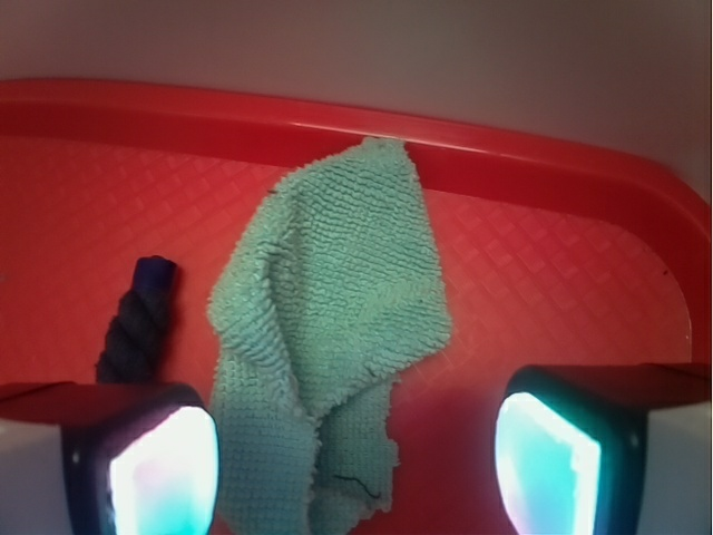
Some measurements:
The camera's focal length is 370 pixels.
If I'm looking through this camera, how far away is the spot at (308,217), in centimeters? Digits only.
13

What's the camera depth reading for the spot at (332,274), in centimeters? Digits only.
13

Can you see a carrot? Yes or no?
No.

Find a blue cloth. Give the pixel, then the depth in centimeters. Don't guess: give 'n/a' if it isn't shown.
(329,334), 12 centimeters

